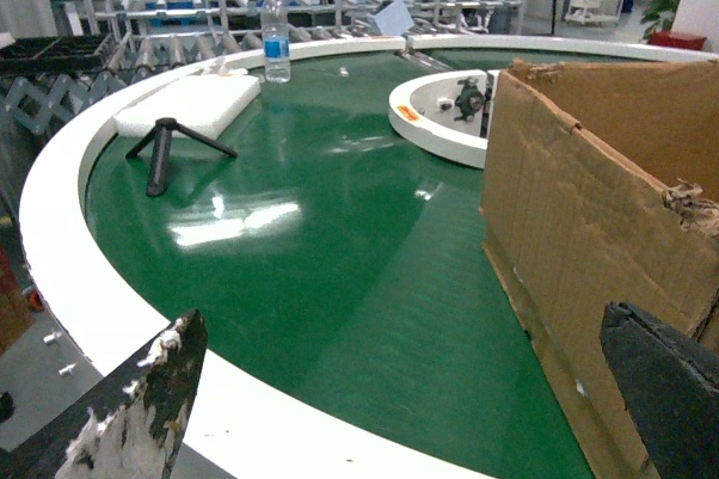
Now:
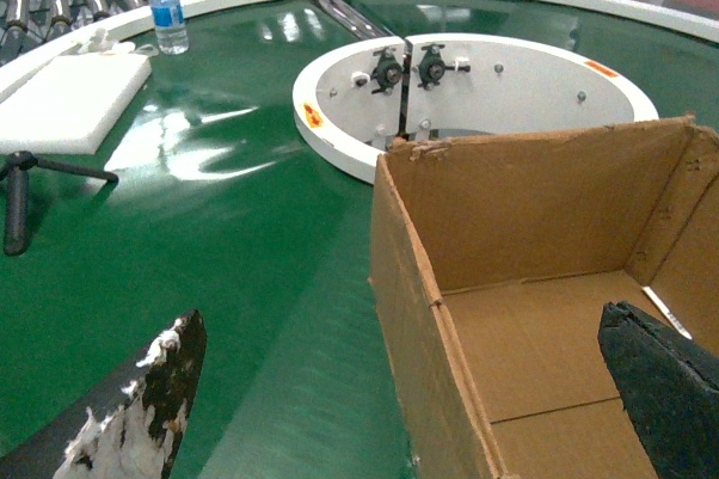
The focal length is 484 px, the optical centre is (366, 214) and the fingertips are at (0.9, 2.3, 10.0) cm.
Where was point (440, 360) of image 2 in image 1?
[584, 167]
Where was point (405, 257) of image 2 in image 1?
[534, 130]
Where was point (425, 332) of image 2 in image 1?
[564, 164]
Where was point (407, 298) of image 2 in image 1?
[537, 163]
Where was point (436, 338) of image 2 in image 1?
[580, 148]
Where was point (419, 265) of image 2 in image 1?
[555, 113]
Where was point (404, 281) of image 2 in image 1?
[532, 153]
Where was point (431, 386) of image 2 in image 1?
[571, 208]
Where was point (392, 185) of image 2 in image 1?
[518, 82]
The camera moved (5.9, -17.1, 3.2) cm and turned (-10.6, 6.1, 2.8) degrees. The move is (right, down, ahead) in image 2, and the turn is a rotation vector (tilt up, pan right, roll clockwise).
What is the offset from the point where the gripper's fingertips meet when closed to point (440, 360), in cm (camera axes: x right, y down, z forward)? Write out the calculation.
In image 1: (584, 167)
Lens distortion: small
With the camera's turn undone = (584, 167) rotated by (10.6, -6.1, -2.8) degrees = (527, 68)
Shift in y = 68 - 360 = -292 px
Pixels from centre = 68 - 214 = -146 px
Depth = (focal length × move down - pixels from centre × move ahead) / shift = (484 × (-17.1) - (-146) × 3.2) / (-292) = (-8276.4 - (-467.2)) / (-292) = -7809.2 / (-292) = 26.7 cm
Right of the camera = (x - centre x) × depth / focal length = (440 - 366) × 26.7 / 484 = 4.1 cm
Down from the camera = (y - centre y) × depth / focal length = (360 - 214) × 26.7 / 484 = 8.1 cm
Offset = (right, down, depth) - fingertips = (4.1, 8.1, 26.7) - (0.9, 2.3, 10.0) = (3.2, 5.8, 16.7) cm
Between the fingers? no
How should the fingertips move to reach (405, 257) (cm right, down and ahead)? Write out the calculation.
In image 1: (534, 130)
Lens distortion: small
With the camera's turn undone = (534, 130) rotated by (10.6, -6.1, -2.8) degrees = (479, 31)
Shift in y = 31 - 257 = -226 px
Pixels from centre = 31 - 214 = -183 px
Depth = (focal length × move down - pixels from centre × move ahead) / shift = (484 × (-17.1) - (-183) × 3.2) / (-226) = (-8276.4 - (-585.6)) / (-226) = -7690.8 / (-226) = 34.0 cm
Right of the camera = (x - centre x) × depth / focal length = (405 - 366) × 34.0 / 484 = 2.7 cm
Down from the camera = (y - centre y) × depth / focal length = (257 - 214) × 34.0 / 484 = 3.0 cm
Offset = (right, down, depth) - fingertips = (2.7, 3.0, 34.0) - (0.9, 2.3, 10.0) = (1.8, 0.7, 24.0) cm
Between the fingers? no
